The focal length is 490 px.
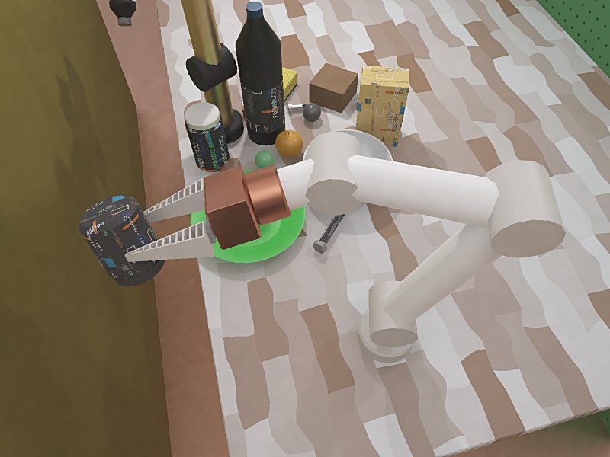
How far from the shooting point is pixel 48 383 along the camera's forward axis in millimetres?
778

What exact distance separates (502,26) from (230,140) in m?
0.840

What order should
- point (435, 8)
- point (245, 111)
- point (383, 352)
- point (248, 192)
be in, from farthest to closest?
point (435, 8) > point (245, 111) > point (383, 352) > point (248, 192)

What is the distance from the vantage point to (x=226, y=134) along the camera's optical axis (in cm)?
109.6

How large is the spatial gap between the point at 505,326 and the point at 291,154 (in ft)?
1.781

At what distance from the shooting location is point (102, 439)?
96.0cm

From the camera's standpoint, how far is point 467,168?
1075 mm

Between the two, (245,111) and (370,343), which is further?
(245,111)

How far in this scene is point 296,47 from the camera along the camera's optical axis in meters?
1.322

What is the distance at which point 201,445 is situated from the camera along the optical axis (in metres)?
1.528

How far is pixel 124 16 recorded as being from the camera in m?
1.138

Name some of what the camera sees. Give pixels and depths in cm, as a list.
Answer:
- bolt (327, 234): 95.8 cm
- bottle (123, 11): 113.0 cm
- ball (264, 159): 104.4 cm
- box (383, 102): 101.4 cm

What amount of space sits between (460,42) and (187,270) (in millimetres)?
1219

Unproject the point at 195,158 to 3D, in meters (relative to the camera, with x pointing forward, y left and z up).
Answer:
(1.055, 0.233, 0.149)

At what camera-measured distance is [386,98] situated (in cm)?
100.5

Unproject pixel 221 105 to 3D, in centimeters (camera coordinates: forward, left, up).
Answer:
(105.1, 17.7, 26.2)

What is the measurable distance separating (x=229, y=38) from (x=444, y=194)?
0.995 m

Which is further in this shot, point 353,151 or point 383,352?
point 383,352
